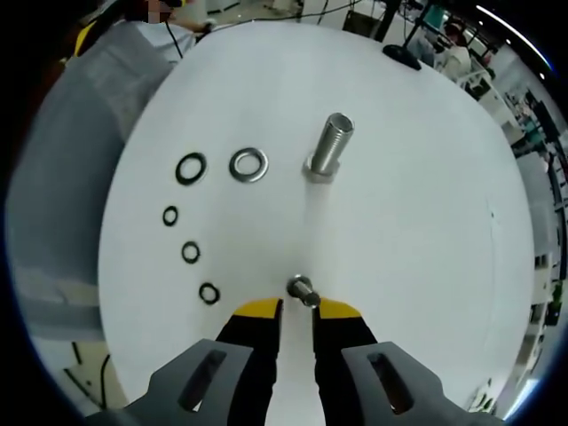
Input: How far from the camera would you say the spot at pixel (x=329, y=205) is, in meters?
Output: Approx. 0.161 meters
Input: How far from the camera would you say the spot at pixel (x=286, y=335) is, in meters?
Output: Approx. 0.132 meters
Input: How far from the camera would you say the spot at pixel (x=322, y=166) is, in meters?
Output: Approx. 0.148 meters
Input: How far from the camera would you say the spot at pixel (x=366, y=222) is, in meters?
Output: Approx. 0.161 meters
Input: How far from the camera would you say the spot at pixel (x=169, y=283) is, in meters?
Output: Approx. 0.133 meters
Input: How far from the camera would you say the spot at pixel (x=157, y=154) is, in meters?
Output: Approx. 0.161 meters
